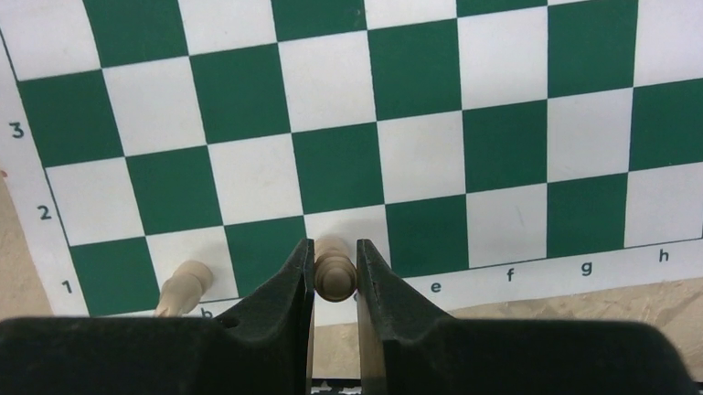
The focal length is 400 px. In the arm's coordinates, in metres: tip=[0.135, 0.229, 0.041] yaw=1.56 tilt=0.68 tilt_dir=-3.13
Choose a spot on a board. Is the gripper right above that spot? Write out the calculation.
Board: pixel (469, 122)
Spot straight below the gripper: (337, 248)
Gap right in the image: about 0.057 m
Gap up in the image: about 0.046 m
Image right, in the arm's axes = (cos(yaw), sin(yaw)) = (cos(1.56), sin(1.56)) = (0.011, 1.000)
Image up, in the arm's axes = (-sin(yaw), cos(yaw)) = (-1.000, 0.011)
Move = gap right * image right + gap up * image up = 0.057 * (0.011, 1.000) + 0.046 * (-1.000, 0.011) = (-0.045, 0.058) m
Goal = tip + move = (0.135, 0.229) + (-0.045, 0.058) = (0.090, 0.287) m
Length of the move = sqrt((-0.045)^2 + 0.058^2) = 0.073 m
Lined up (within 0.02 m)? 0.073 >= 0.02, so no
